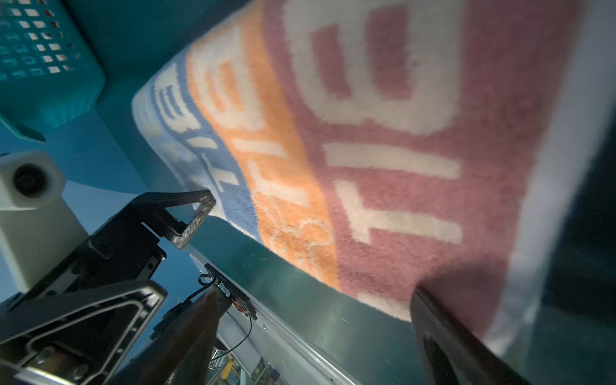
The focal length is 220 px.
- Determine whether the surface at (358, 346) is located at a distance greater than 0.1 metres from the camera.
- Yes
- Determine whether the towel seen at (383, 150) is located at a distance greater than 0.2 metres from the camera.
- No
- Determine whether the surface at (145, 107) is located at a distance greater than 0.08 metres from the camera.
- Yes
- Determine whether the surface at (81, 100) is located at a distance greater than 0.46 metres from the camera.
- No
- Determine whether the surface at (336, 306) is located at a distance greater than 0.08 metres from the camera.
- Yes
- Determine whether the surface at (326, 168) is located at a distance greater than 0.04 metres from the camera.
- Yes
